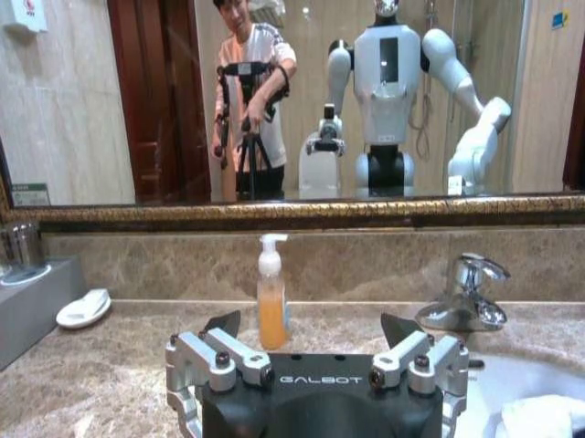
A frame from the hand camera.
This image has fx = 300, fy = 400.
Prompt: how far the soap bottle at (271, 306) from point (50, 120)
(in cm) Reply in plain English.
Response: Estimated: 84 cm.

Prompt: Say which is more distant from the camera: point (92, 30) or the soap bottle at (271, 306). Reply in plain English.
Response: Point (92, 30) is farther.

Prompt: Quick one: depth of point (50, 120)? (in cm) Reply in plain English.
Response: 88 cm, roughly.

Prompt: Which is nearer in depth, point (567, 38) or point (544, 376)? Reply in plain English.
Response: Point (544, 376) is in front.

